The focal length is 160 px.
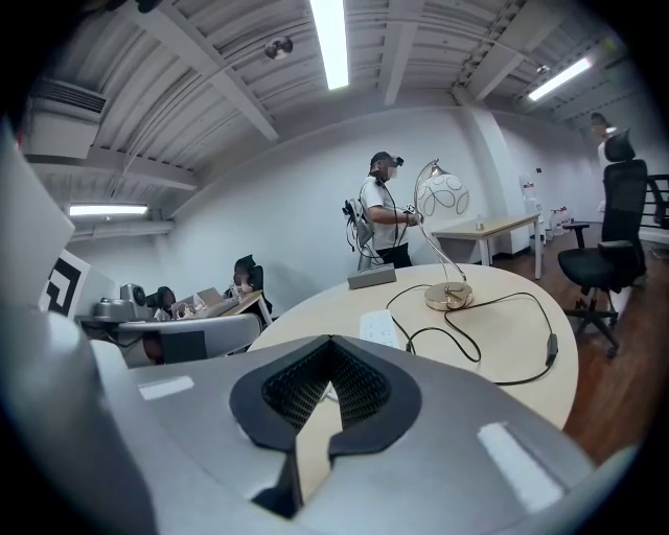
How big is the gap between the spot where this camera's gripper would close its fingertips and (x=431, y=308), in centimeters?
40.4

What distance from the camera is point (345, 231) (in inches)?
69.33

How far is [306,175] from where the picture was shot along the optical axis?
1.690 metres

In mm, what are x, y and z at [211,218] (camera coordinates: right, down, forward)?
(-1818, -649, 1907)

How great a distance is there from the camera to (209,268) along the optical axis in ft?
6.654

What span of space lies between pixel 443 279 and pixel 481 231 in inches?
35.85

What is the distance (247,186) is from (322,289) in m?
1.667

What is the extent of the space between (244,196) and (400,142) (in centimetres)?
205.5

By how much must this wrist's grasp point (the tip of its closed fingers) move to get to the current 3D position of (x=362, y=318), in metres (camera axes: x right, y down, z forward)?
(0.087, 0.117, 0.361)

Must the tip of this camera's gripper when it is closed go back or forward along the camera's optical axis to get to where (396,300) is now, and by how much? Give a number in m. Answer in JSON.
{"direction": "forward", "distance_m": 0.401}

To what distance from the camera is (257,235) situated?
187.5cm

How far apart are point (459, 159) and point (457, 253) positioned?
1203 mm

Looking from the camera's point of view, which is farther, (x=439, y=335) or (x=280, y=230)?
(x=280, y=230)

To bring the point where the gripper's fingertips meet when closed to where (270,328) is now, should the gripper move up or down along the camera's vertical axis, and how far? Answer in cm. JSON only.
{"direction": "down", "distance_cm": 20.1}

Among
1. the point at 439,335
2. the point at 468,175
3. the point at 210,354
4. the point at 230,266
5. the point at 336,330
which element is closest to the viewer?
the point at 210,354

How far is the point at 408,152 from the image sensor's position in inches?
59.30

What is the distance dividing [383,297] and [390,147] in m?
1.798

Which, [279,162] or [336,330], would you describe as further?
[279,162]

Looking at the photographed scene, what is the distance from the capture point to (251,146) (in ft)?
5.485

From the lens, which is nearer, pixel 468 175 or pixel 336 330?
pixel 336 330

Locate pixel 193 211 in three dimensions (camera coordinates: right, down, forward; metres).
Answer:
(-2.251, -0.819, 1.926)

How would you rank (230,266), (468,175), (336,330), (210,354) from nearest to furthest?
(210,354) → (336,330) → (468,175) → (230,266)

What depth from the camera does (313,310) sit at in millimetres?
626

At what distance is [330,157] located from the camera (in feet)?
5.313

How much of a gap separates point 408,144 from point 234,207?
7.620ft

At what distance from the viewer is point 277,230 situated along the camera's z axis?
1841 millimetres

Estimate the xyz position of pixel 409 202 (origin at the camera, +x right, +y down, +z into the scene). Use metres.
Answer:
(0.818, -0.685, 1.608)
